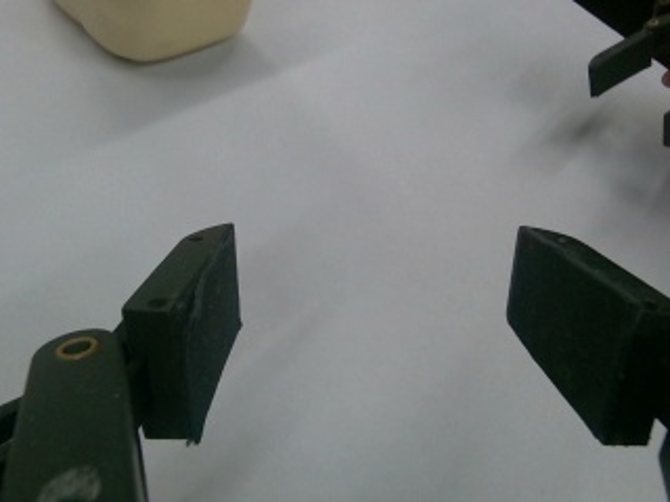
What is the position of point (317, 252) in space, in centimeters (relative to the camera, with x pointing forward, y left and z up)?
(19.5, 0.8, 0.0)

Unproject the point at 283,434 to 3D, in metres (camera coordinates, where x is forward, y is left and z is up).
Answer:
(0.152, 0.017, -0.061)

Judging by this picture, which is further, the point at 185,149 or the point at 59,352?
the point at 185,149

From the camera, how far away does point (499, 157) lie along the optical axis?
0.28 m

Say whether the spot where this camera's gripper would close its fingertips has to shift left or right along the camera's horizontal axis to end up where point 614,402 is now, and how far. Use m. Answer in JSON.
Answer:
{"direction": "right", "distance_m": 0.038}

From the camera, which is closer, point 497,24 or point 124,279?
point 124,279

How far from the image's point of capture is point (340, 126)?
24.2 cm

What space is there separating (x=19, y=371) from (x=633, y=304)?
6.21 inches

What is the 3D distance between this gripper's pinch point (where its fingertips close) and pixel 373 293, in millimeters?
84

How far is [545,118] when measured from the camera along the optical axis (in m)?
0.32

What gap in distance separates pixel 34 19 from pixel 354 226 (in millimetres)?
177

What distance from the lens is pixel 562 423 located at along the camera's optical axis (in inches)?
7.62

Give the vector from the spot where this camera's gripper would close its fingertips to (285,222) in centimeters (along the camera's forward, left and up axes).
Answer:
(8.5, 3.0, 1.4)

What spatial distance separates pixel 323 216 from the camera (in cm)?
20.6

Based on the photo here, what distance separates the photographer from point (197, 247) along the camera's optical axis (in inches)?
3.61

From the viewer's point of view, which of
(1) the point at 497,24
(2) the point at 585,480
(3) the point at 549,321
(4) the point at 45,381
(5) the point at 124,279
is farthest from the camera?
(1) the point at 497,24

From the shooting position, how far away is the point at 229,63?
0.780 feet

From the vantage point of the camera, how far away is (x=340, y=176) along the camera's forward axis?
0.731 feet

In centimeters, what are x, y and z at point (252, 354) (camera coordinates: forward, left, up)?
(16.2, 3.0, -3.7)

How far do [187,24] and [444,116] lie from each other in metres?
0.16

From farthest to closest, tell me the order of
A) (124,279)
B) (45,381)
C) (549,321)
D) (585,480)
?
(585,480) → (124,279) → (549,321) → (45,381)

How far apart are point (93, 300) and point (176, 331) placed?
10.1 cm

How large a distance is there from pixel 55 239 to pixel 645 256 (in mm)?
311

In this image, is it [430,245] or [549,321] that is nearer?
[549,321]

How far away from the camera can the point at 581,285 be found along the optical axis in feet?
0.28

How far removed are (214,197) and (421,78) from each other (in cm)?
17.2

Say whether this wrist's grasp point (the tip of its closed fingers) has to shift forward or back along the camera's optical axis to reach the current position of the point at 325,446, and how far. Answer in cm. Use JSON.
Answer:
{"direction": "forward", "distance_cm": 4.3}
